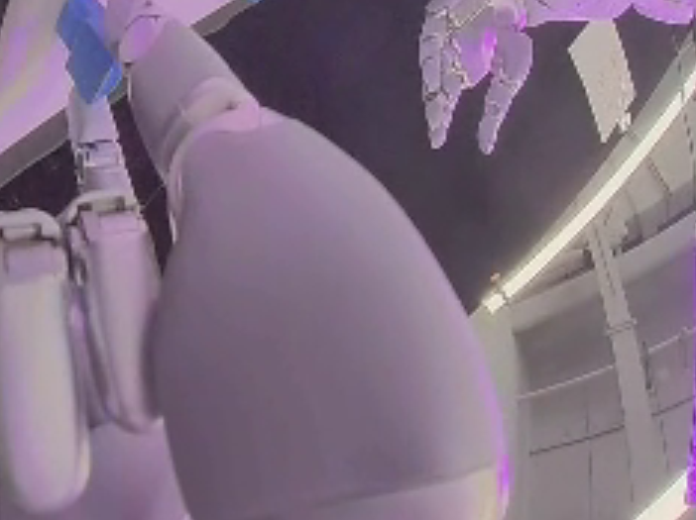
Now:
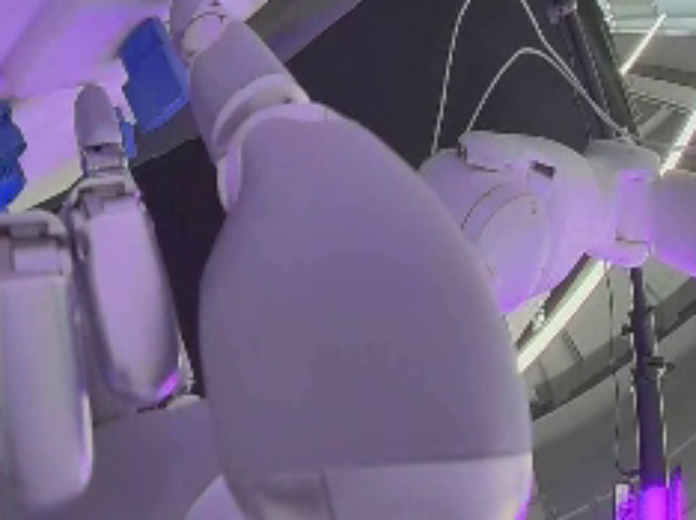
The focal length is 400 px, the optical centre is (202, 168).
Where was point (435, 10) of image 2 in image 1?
out of view
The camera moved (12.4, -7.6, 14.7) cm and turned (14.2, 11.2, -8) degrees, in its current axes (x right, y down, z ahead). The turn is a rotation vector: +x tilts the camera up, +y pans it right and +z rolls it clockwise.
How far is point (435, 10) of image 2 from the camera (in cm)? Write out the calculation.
In image 1: out of view, so can't triangulate
Depth by eye ≈ 63.1 cm
